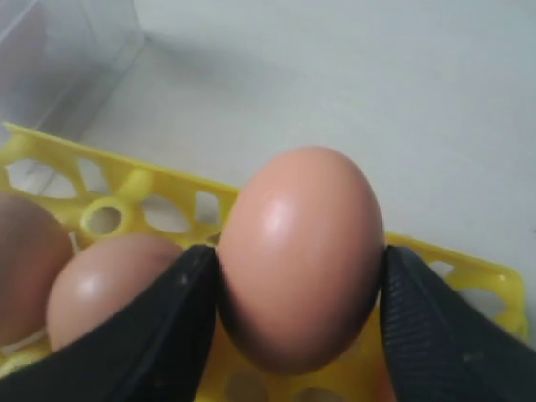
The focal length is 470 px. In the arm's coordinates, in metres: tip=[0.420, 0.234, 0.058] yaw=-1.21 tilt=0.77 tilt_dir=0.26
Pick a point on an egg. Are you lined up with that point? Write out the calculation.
Egg: at (300, 231)
Where the gripper would land, going straight down: (302, 277)
Gap right in the picture ≈ -0.003 m
Gap up in the picture ≈ 0.006 m
Picture right, in the arm's axes = (cos(yaw), sin(yaw)) = (cos(-1.21), sin(-1.21)) = (0.353, -0.936)
Picture up, in the arm's axes = (-sin(yaw), cos(yaw)) = (0.936, 0.353)
Move = gap right × picture right + gap up × picture up = -0.003 × (0.353, -0.936) + 0.006 × (0.936, 0.353) = (0.005, 0.005) m
Target = tip + move = (0.420, 0.234) + (0.005, 0.005) = (0.425, 0.239) m
Distance to move = √(0.005² + 0.005²) = 0.007 m
Lined up (within 0.02 m)? 0.007 < 0.02, so yes
